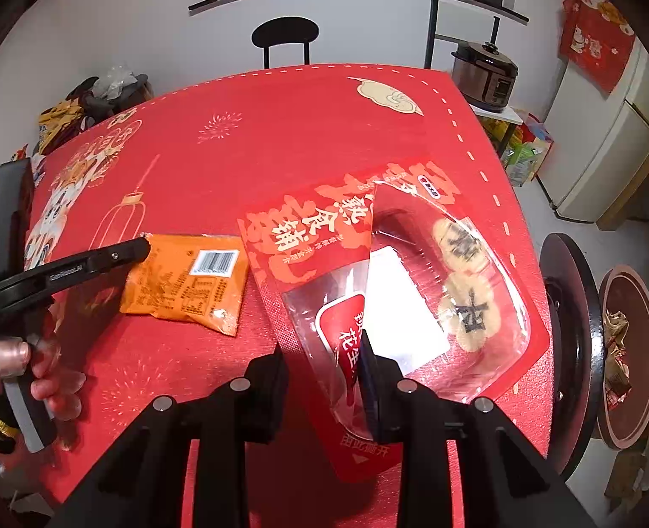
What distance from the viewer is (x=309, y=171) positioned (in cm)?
23.1

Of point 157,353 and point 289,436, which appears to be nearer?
point 289,436

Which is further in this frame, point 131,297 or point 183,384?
point 131,297

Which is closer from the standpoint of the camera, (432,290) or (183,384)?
(432,290)

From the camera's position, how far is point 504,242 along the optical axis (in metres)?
0.18

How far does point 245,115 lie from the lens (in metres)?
0.30

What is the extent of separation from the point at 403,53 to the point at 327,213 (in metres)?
1.30

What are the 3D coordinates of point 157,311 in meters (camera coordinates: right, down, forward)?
(-0.131, 0.037, 0.172)

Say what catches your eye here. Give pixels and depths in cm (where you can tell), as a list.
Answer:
- black stool (573, 348)
- black chair (287, 37)
- round bin (629, 352)
- red tablecloth (280, 127): 27.3 cm

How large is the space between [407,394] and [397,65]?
4.570 ft

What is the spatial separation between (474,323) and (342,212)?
0.09m

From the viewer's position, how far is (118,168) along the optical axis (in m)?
0.29

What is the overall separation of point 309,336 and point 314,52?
4.245ft

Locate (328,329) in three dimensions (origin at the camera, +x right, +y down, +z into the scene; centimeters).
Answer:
(0.2, 2.7, 10.6)

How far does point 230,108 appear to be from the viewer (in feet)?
1.03

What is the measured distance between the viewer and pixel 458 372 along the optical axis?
0.11 metres

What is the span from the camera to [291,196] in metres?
0.14

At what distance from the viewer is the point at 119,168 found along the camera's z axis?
290 mm
